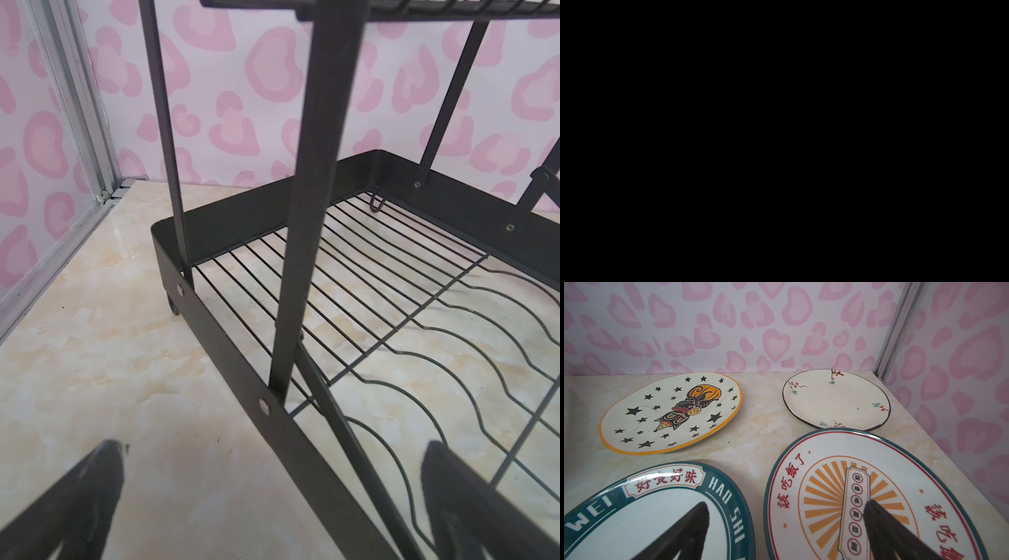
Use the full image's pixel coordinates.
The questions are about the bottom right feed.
> Would a 2.7 cm advance of the TCP along its approach vector fall short of the dark-rimmed plate at (660, 499)? Write 1 for yes and 0 for no.
1
> Where's the dark-rimmed plate at (660, 499) relative to the claw, left or right?
Left
